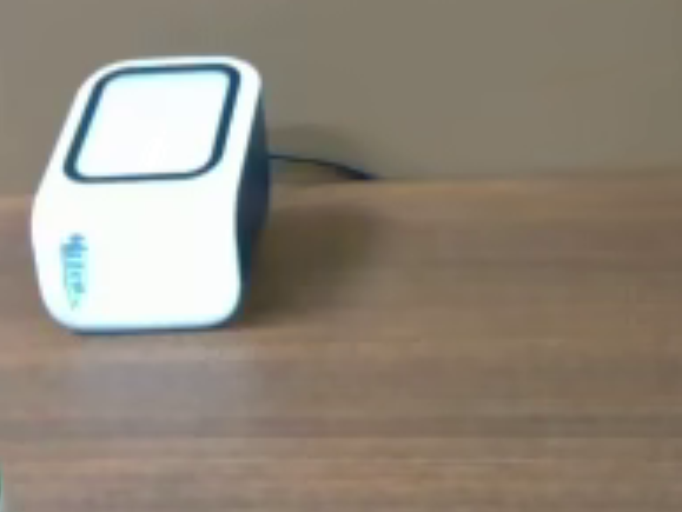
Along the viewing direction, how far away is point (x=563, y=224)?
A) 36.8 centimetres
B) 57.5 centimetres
B)
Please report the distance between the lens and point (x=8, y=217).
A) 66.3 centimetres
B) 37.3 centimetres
A)
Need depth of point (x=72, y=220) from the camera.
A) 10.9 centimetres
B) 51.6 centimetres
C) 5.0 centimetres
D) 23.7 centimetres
B)
